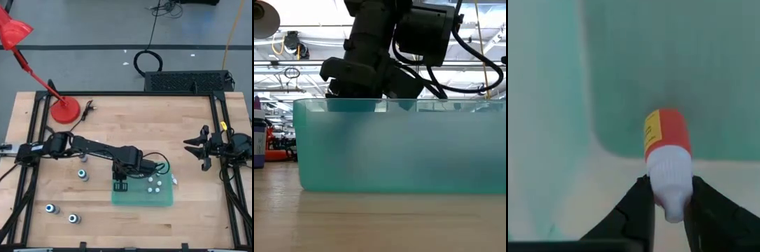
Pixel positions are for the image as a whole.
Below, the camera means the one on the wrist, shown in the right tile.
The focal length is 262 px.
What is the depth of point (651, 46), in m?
0.107
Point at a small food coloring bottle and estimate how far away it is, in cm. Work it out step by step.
Location: (666, 142)
Endpoints: (647, 167), (691, 163)
Apparent span = √((691 − 647)² + (167 − 163)²) = 44 px
Actual span ≈ 1.6 cm
Depth = focal length × actual span / apparent span = 262 × 1.6 / 44 = 9.5 cm
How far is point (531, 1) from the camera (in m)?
0.098
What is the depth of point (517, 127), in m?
0.132
